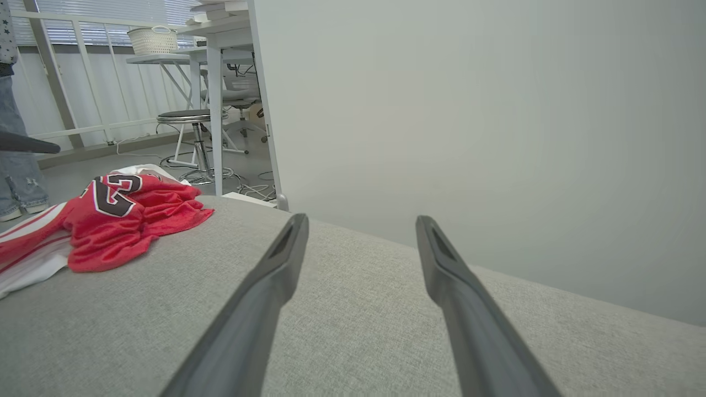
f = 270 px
(1) Is point (441, 340) farther from the camera than point (216, 119), or is it the other way around?
Solution: point (216, 119)
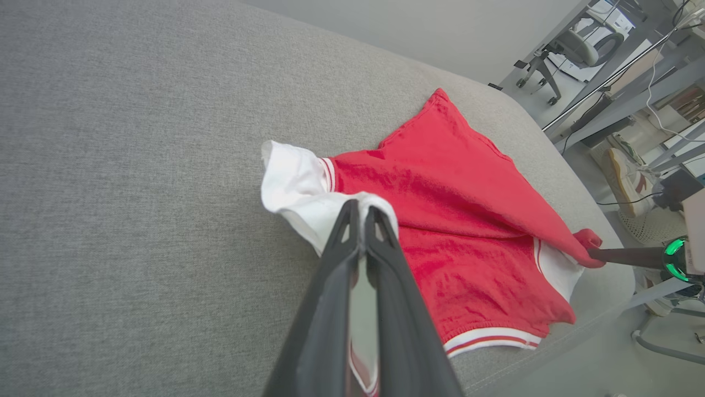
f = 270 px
(2) Is point (197, 96) farther from the camera than point (192, 200), or is it the other way around?
Solution: point (197, 96)
